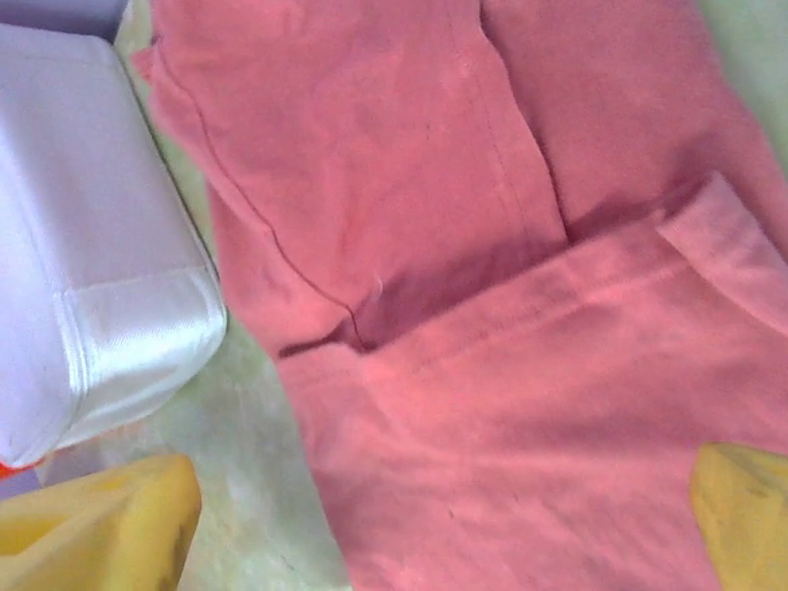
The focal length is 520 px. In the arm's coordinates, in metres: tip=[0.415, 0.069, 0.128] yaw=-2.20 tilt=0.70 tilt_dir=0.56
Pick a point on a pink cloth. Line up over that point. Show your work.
Pink cloth: at (514, 292)
Spot straight below the gripper: (643, 320)
Gap right in the picture ≈ -0.046 m
Gap up in the picture ≈ 0.006 m
Picture right, in the arm's axes = (cos(yaw), sin(yaw)) = (cos(-2.20), sin(-2.20)) = (-0.589, -0.808)
Picture up, in the arm's axes = (-sin(yaw), cos(yaw)) = (0.808, -0.589)
Move = gap right × picture right + gap up × picture up = -0.046 × (-0.589, -0.808) + 0.006 × (0.808, -0.589) = (0.032, 0.034) m
New position = tip + move = (0.415, 0.069) + (0.032, 0.034) = (0.447, 0.103) m
Distance to move = √(0.032² + 0.034²) = 0.047 m
Lined up before moving (within 0.02 m)? 0.047 ≥ 0.02, so no
